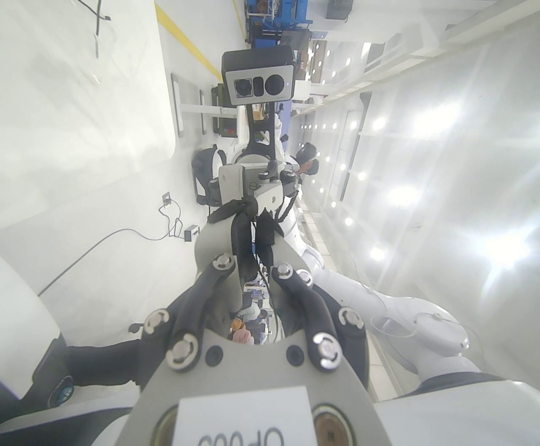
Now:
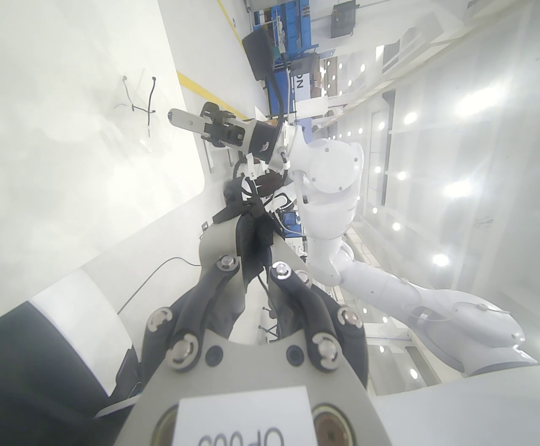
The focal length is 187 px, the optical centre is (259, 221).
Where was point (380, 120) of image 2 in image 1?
[353, 119]
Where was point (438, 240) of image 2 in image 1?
[378, 238]
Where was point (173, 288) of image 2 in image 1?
[120, 263]
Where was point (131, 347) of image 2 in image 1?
[59, 336]
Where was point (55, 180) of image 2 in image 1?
out of view
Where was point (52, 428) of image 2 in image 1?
out of view
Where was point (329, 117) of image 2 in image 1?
[309, 104]
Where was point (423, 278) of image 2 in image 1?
[361, 268]
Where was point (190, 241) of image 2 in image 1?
[145, 212]
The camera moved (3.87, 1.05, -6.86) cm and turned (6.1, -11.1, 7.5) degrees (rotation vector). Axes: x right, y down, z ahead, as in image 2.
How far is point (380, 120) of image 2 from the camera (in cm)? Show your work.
Same point in image 1: (353, 119)
Lens distortion: small
With the camera's turn undone = (353, 119) rotated by (-6.1, 11.1, -7.5) degrees = (382, 119)
Shift in x = 382 − 380 = 2 px, too small to triangulate
Depth by eye ≈ 587.8 cm
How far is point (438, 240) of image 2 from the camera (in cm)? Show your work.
Same point in image 1: (378, 238)
Lens distortion: small
With the camera's turn undone = (378, 238) rotated by (-6.1, 11.1, -7.5) degrees = (442, 242)
Shift in x = 442 − 438 = 4 px, too small to triangulate
Depth by eye ≈ 438.9 cm
